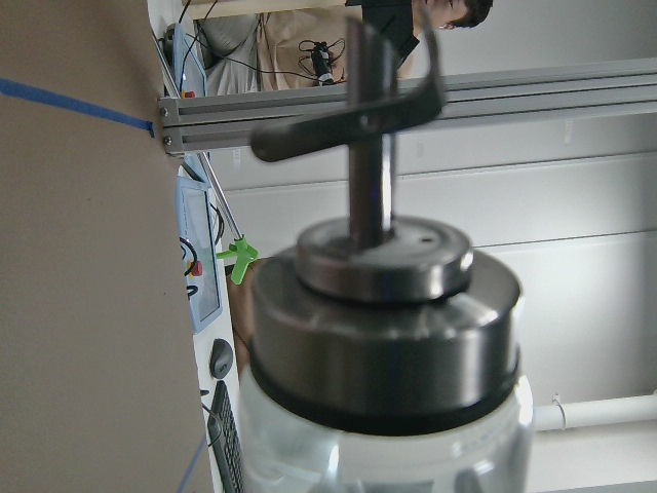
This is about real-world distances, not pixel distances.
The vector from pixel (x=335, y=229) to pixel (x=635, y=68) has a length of 50.7 centimetres.
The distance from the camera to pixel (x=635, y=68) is 55.7 centimetres.
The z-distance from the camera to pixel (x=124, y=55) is 47.5 centimetres.
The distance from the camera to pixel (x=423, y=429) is 20.8 centimetres.
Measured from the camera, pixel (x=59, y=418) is 31.1 centimetres away.
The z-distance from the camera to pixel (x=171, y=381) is 52.8 centimetres.
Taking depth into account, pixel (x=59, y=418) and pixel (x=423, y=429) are 24.4 centimetres apart.
